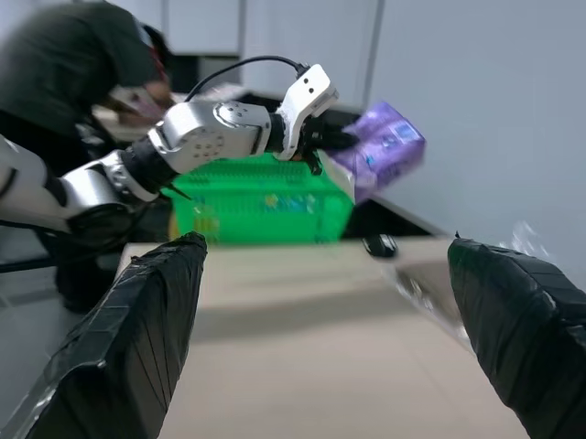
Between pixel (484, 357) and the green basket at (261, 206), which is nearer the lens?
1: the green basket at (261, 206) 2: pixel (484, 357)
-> 2: pixel (484, 357)
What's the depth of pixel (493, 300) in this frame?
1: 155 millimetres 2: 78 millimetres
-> 2: 78 millimetres
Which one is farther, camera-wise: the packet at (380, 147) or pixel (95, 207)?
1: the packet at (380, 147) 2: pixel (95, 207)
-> 1: the packet at (380, 147)
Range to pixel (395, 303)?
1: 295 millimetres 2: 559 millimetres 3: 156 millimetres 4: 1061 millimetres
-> 2: 559 millimetres
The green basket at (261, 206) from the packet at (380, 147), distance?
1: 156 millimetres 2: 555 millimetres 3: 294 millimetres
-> 3: 294 millimetres
